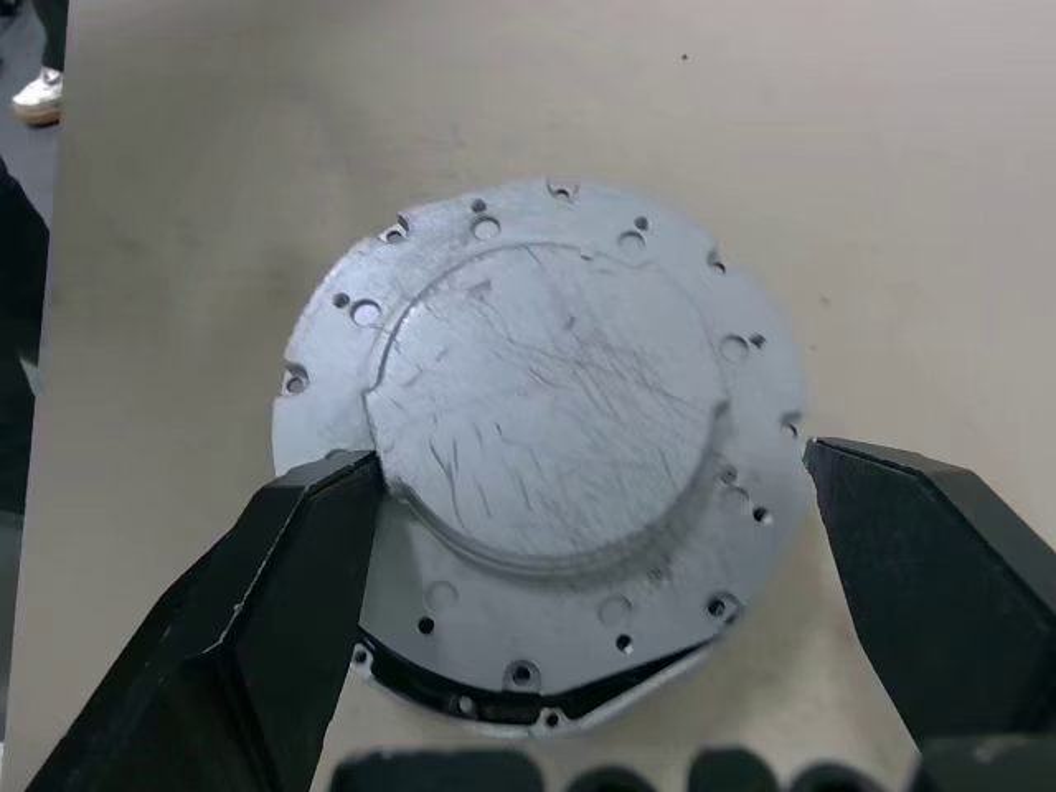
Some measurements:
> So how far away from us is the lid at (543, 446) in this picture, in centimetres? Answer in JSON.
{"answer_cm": 9.7}
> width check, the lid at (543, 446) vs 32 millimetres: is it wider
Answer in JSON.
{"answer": true}
